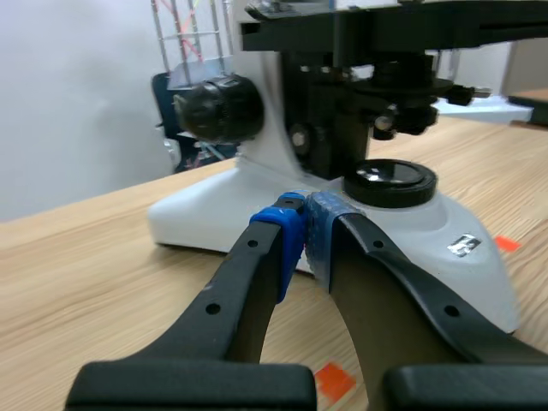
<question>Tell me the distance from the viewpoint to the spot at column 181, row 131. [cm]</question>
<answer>120.2</answer>
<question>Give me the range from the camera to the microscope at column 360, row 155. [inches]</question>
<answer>10.1</answer>
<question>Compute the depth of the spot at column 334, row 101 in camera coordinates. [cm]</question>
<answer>22.0</answer>
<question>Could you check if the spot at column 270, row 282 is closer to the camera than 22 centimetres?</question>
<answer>yep</answer>
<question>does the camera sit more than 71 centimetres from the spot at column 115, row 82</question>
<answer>yep</answer>
